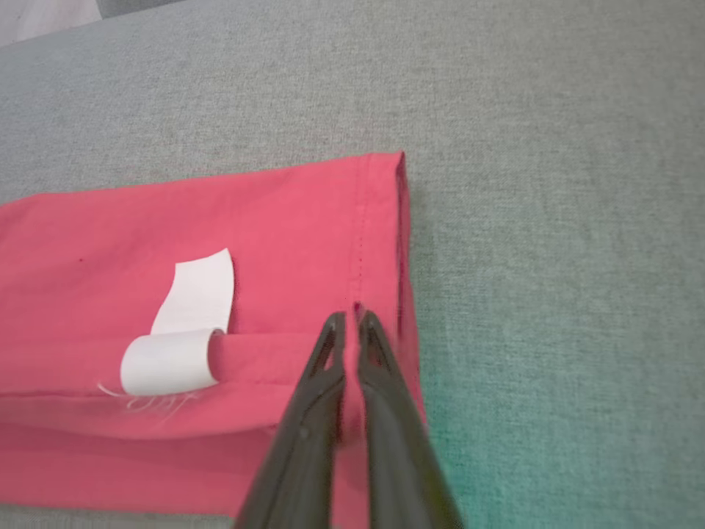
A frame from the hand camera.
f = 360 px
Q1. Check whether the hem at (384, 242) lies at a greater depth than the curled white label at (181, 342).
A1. Yes

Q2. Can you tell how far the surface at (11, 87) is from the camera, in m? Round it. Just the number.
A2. 0.24

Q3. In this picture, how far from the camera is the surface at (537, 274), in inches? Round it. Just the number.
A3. 5

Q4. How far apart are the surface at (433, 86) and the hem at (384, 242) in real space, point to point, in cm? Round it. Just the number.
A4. 9

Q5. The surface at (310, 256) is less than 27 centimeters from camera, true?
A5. Yes

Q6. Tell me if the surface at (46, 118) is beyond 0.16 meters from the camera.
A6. Yes

